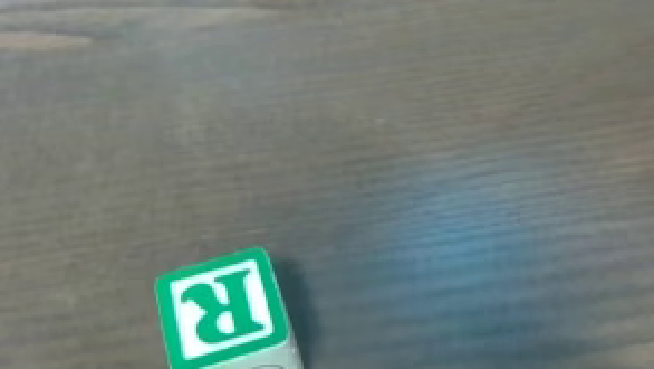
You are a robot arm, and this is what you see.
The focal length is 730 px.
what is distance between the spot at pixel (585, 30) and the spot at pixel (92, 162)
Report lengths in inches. 7.4 in
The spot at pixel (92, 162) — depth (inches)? 10.3 in
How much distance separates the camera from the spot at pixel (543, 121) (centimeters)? 25.2 cm
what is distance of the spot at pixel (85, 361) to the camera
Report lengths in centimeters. 21.7 cm
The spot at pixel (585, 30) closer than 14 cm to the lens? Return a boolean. False
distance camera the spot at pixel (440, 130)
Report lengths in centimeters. 25.4 cm
